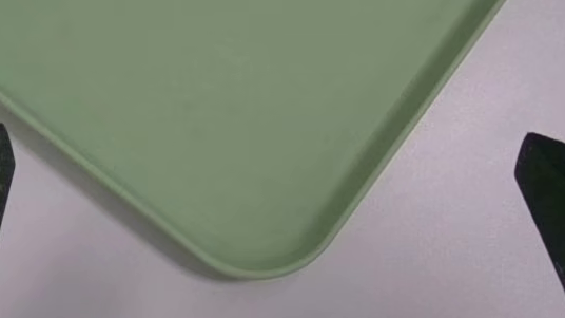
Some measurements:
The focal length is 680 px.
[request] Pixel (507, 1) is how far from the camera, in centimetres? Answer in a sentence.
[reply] In this image, the depth of pixel (507, 1) is roughly 29.2 cm.
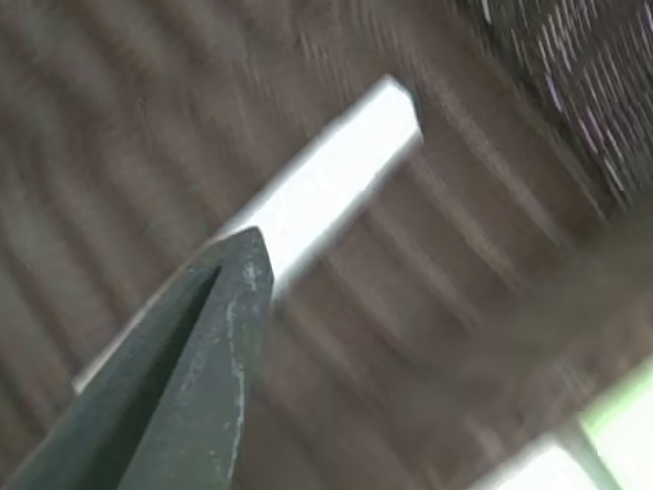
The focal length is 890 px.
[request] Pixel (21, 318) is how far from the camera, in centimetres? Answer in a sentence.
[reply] In this image, the depth of pixel (21, 318) is roughly 31.1 cm.
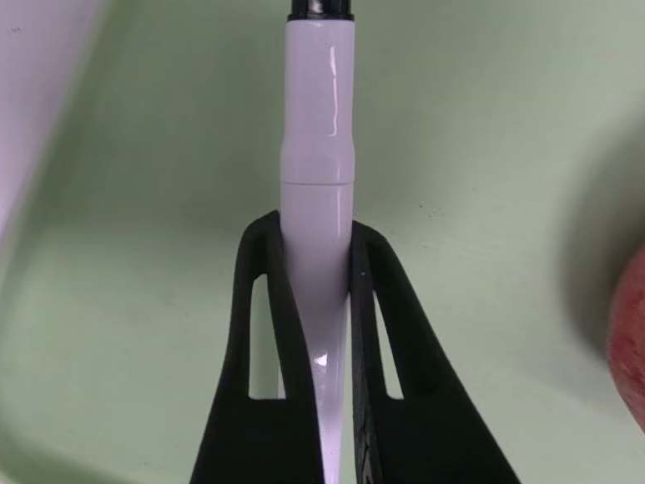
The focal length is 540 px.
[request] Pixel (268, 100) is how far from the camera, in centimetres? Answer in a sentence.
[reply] In this image, the depth of pixel (268, 100) is roughly 13.7 cm.
